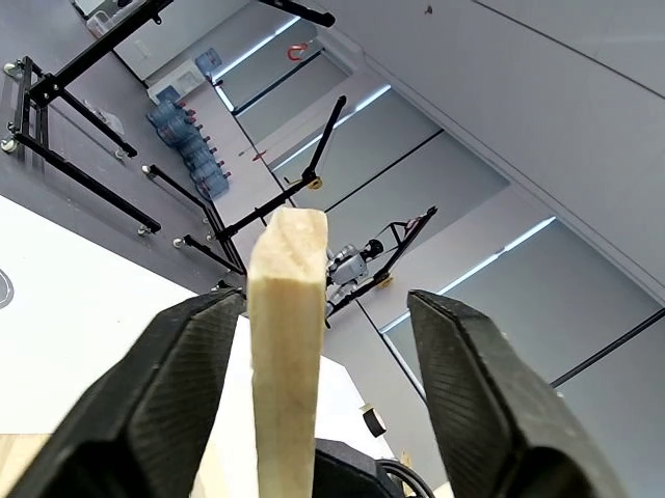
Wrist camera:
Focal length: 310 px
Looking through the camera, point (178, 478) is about 0.067 m away.
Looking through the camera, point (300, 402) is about 0.077 m away.
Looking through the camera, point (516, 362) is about 0.062 m away.
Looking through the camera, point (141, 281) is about 0.481 m away.
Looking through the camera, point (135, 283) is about 0.465 m away.
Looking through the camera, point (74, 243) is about 0.401 m away.
